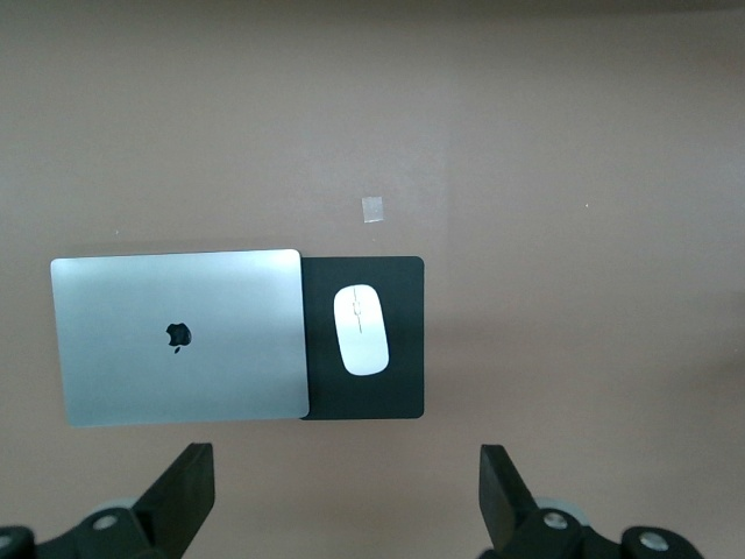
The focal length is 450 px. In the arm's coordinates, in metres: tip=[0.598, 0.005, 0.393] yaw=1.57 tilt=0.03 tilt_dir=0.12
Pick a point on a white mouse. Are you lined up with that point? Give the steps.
White mouse: pixel (357, 313)
Where the gripper would land: (366, 298)
Offset right in the picture ≈ -0.011 m
Offset up in the picture ≈ -0.017 m
Picture right, in the arm's axes = (cos(yaw), sin(yaw)) = (cos(1.57), sin(1.57)) = (0.001, 1.000)
Picture up, in the arm's axes = (-sin(yaw), cos(yaw)) = (-1.000, 0.001)
Move = offset right × picture right + offset up × picture up = -0.011 × (0.001, 1.000) + (-0.017) × (-1.000, 0.001) = (0.017, -0.011) m
New position = tip + move = (0.598, 0.005) + (0.017, -0.011) = (0.615, -0.006) m
Length of the move = √(0.017² + (-0.011)²) = 0.02025 m
Lined up (within 0.02 m)? 0.02025 ≥ 0.02, so no
